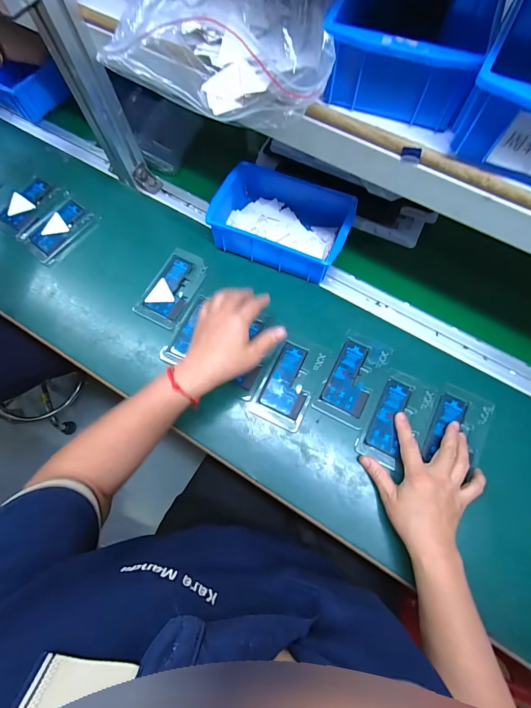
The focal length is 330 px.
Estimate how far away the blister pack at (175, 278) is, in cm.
51.8
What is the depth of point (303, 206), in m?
0.488
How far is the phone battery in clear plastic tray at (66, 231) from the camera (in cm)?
55.1
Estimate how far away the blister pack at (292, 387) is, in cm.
46.6
